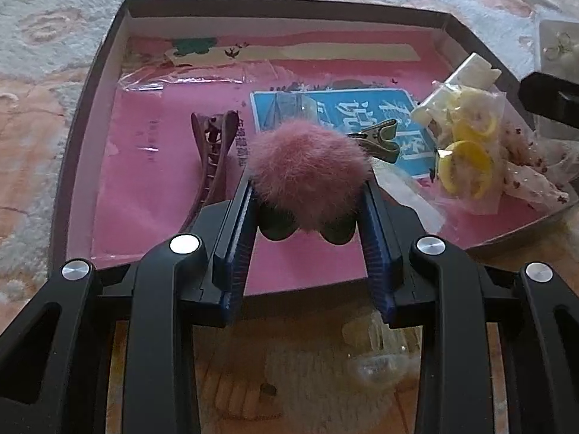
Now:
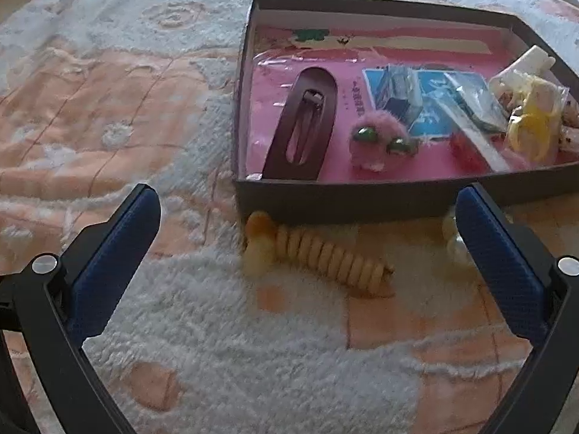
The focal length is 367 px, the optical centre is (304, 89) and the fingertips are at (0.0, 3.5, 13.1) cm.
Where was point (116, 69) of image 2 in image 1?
out of view
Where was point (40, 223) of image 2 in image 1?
out of view
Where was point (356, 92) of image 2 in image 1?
[239, 126]
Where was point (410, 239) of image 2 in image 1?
[302, 343]
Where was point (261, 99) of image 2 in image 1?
[118, 141]
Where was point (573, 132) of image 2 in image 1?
[523, 173]
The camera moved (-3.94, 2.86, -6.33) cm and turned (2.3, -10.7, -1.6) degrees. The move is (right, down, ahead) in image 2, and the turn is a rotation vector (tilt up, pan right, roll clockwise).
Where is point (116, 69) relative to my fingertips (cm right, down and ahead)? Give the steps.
In image 1: out of view, so can't triangulate
Estimated depth: about 29.4 cm
Right of the camera: about -16.7 cm
Down from the camera: about -1.7 cm
Offset = (right, down, depth) - fingertips = (-16.7, -1.7, 29.4) - (0.0, 3.5, 13.1) = (-16.7, -5.2, 16.3) cm
Would the fingertips close on that exact spot? no
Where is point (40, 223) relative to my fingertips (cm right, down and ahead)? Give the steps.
In image 1: out of view, so can't triangulate
Estimated depth: about 15.8 cm
Right of the camera: about -15.1 cm
Down from the camera: about 7.7 cm
Offset = (right, down, depth) - fingertips = (-15.1, 7.7, 15.8) - (0.0, 3.5, 13.1) = (-15.1, 4.2, 2.7) cm
Would the fingertips close on that exact spot? no
